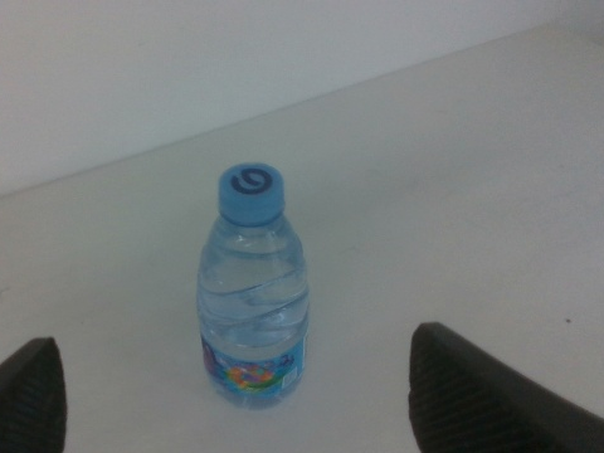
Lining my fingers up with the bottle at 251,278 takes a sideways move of 0.4 in right.
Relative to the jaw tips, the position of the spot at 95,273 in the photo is higher.
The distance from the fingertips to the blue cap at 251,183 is 6.5 in.
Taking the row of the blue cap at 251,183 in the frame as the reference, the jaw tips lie below it.
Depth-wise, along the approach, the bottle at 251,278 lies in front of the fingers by 6.6 in.
